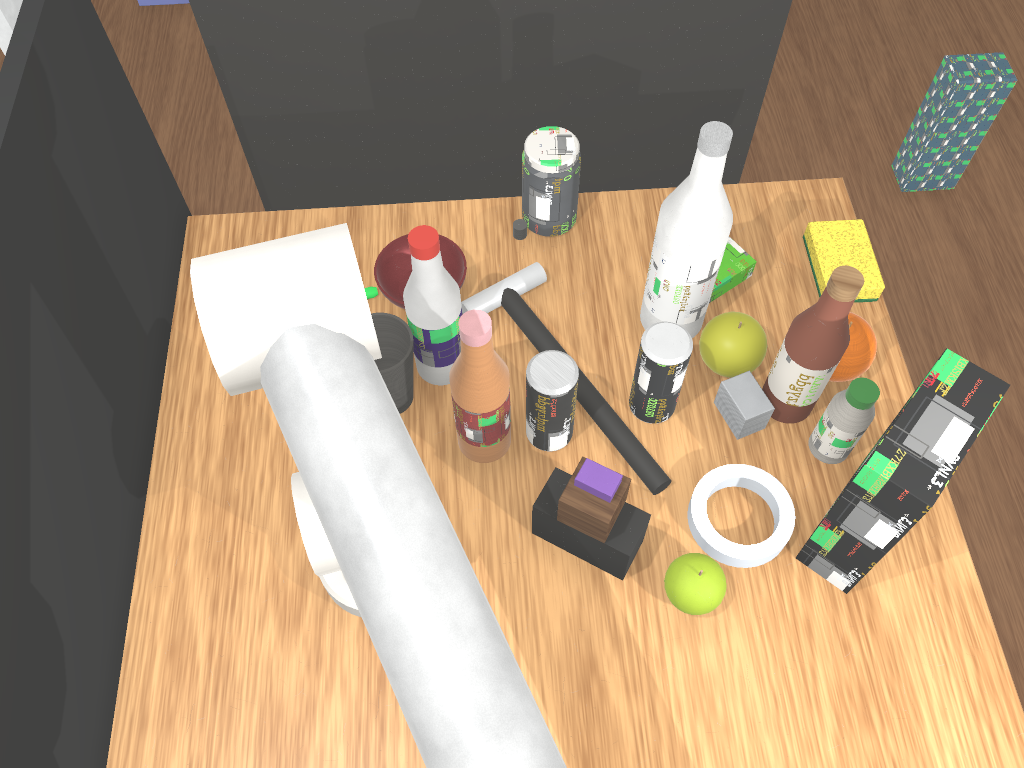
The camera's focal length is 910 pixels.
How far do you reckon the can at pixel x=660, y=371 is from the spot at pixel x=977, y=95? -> 1701 millimeters
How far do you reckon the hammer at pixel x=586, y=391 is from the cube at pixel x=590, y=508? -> 209 millimeters
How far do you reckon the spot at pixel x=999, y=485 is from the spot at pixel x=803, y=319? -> 1388 millimeters
